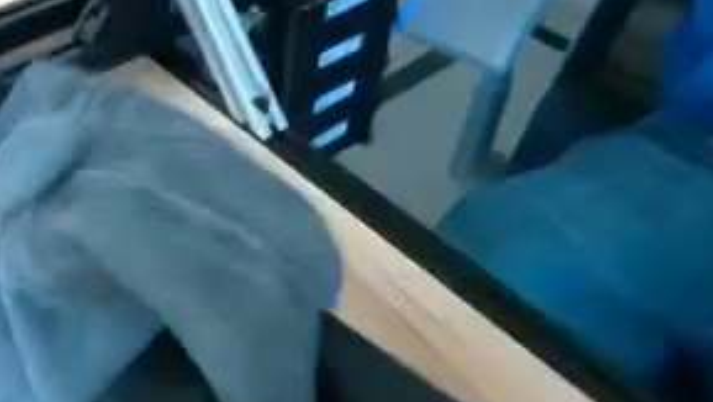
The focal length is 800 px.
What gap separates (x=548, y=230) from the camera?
26.37 inches

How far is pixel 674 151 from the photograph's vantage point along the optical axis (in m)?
0.72

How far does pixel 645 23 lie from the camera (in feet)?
3.04

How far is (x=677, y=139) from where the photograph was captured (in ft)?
2.39

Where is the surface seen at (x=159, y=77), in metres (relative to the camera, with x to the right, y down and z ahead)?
(-0.119, -0.074, 0.470)

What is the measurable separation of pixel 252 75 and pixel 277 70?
5.41 inches

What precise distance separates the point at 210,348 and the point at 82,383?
2.5 cm

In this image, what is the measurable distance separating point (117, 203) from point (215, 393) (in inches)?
1.14

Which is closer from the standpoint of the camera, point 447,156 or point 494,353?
point 494,353

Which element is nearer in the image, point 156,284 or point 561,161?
point 156,284

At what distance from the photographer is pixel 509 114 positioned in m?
1.01

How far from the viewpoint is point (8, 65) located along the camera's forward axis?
44.5 cm

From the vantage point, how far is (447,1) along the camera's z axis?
0.68 meters

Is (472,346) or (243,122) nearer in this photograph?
(472,346)

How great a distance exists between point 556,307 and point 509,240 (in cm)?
6.2

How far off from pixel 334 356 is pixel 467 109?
90.4 cm

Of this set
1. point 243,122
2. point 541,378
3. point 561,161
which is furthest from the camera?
point 561,161

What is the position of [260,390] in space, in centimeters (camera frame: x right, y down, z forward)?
(-1.0, 2.0, 8.2)

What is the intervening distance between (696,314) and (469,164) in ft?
1.16

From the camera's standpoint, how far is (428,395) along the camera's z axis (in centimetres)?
8.1

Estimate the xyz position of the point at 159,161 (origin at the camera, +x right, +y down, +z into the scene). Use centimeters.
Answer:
(-2.6, -0.5, 10.3)

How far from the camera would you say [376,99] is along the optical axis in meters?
0.69

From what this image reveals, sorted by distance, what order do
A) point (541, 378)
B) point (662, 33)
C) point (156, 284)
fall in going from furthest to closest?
point (662, 33)
point (541, 378)
point (156, 284)
